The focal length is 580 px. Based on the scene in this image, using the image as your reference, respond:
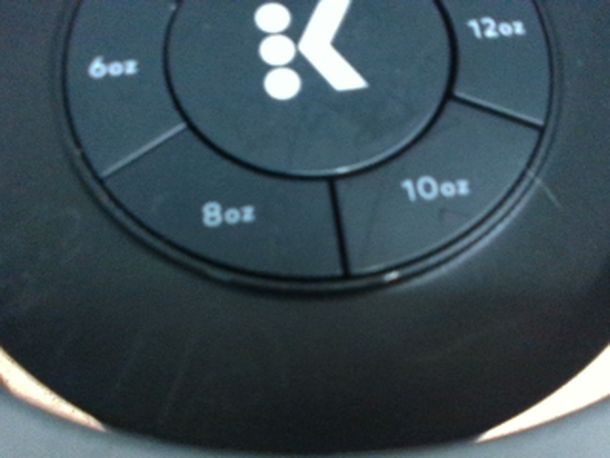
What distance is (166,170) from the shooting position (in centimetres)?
9.2

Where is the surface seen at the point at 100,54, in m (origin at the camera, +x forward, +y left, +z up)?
(0.097, 0.035, 0.029)

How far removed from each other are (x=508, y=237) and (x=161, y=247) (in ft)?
0.183

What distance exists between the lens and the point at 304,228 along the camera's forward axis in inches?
3.59

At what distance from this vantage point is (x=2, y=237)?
8.8 centimetres

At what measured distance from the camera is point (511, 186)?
9.8 cm

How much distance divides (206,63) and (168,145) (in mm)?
16

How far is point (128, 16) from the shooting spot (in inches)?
3.90

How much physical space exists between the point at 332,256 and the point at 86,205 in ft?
0.128

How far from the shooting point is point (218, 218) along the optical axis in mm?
90

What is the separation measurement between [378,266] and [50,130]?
0.186 ft

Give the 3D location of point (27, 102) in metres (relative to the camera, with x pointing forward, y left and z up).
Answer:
(0.096, 0.047, 0.021)

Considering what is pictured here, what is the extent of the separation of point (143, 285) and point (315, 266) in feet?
0.085

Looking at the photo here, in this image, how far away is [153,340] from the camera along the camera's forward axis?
3.38 inches

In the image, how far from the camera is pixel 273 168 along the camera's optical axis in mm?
93

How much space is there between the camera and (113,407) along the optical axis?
0.272ft

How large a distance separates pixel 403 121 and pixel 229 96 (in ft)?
0.095

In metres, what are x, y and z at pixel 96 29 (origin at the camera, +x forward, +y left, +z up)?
(0.098, 0.036, 0.033)
